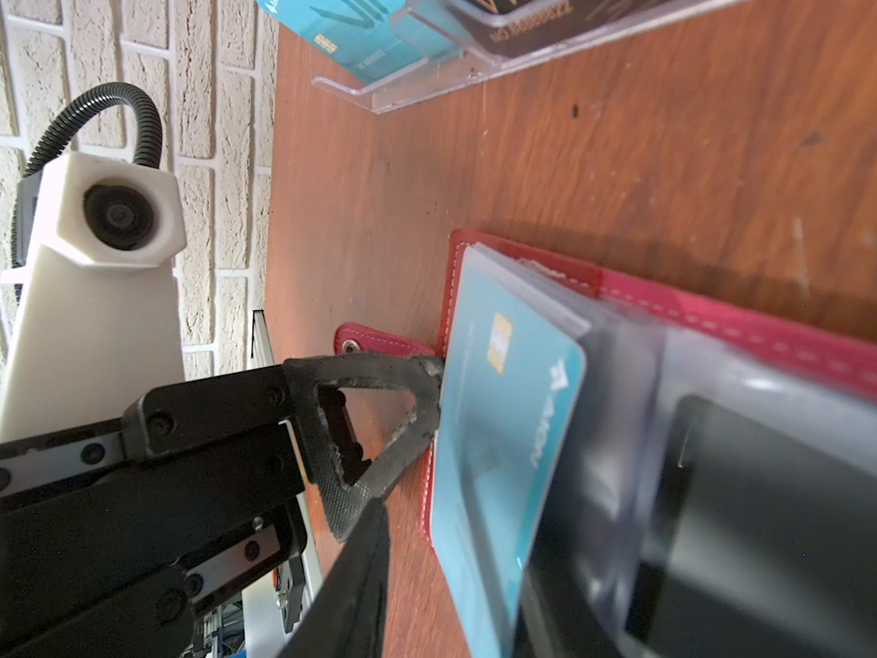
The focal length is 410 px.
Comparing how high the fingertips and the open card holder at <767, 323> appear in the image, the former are lower.
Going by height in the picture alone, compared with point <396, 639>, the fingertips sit higher.
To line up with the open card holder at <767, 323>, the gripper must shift right.
